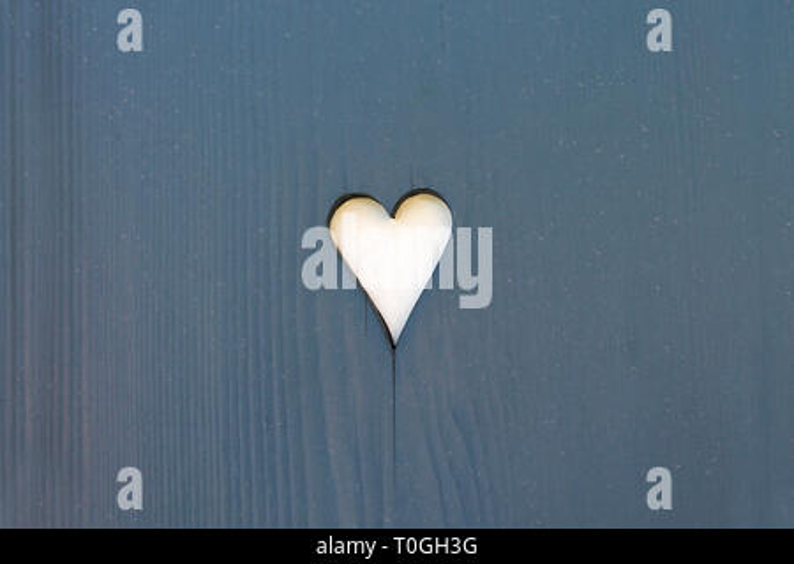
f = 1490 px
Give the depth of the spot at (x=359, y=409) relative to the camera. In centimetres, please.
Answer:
~103.7 cm
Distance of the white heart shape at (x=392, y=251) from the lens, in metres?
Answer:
~1.024 m
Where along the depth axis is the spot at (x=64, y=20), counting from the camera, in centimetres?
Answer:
~103.8 cm
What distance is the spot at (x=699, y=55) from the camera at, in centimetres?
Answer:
~104.0 cm
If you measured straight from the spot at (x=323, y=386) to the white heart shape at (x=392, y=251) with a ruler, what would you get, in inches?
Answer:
~4.2 in
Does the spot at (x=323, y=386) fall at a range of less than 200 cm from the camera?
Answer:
yes
